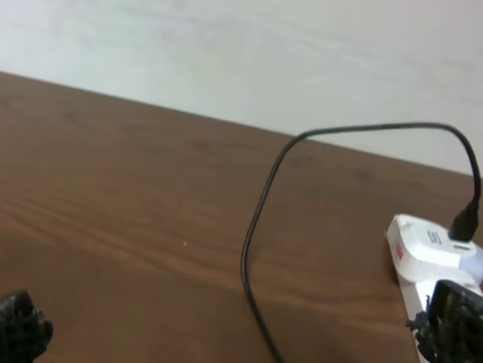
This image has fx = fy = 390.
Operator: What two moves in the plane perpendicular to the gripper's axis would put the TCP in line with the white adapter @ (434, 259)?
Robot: 0.172 meters right, 0.119 meters down
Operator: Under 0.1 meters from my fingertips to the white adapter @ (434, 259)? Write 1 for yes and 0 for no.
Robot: 0
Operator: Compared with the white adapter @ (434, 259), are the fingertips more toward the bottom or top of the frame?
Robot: bottom
